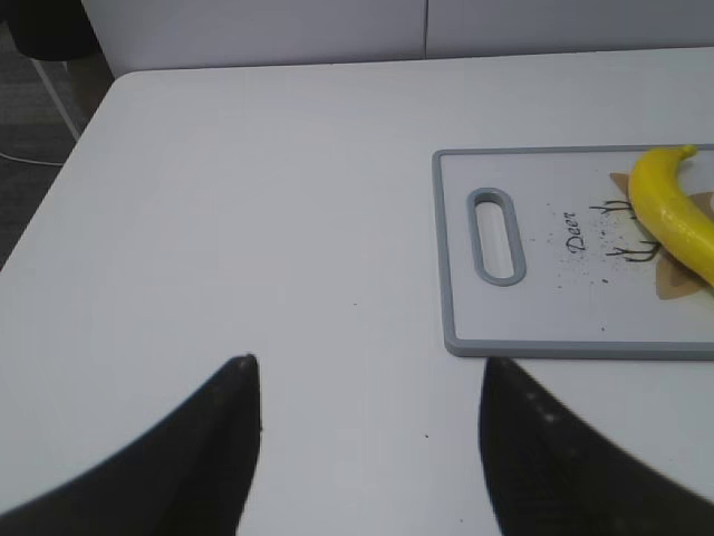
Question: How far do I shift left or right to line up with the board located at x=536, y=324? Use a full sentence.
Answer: Lining my fingers up with the board located at x=536, y=324 takes a sideways move of 12 cm right.

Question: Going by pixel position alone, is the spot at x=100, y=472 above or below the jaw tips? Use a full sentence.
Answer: The spot at x=100, y=472 appears below the jaw tips in the image.

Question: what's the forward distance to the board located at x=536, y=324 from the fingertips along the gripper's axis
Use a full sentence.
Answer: Measured along the approach axis, the fingertips are short of the board located at x=536, y=324 by 25 cm.

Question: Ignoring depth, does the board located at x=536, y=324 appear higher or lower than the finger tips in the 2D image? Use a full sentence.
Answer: In the 2D image, the board located at x=536, y=324 appears higher than the finger tips.

